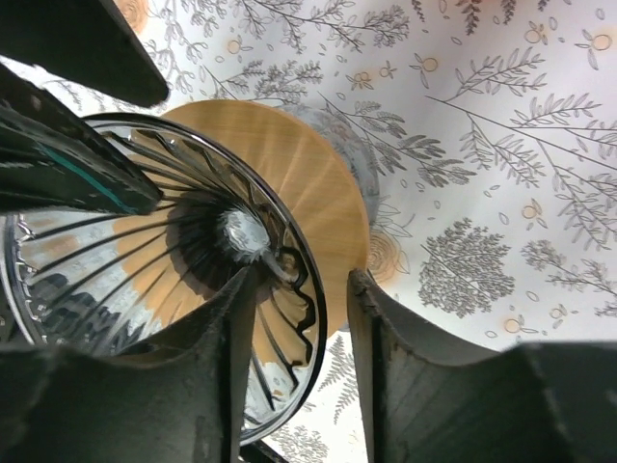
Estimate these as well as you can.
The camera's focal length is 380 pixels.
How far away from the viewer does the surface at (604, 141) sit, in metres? 0.209 m
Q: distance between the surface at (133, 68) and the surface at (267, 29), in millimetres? 155 mm
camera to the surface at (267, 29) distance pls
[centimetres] 25.7 cm
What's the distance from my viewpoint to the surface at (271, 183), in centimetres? 14.5 cm
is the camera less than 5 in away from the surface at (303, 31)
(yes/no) No
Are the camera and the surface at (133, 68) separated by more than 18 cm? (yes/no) No
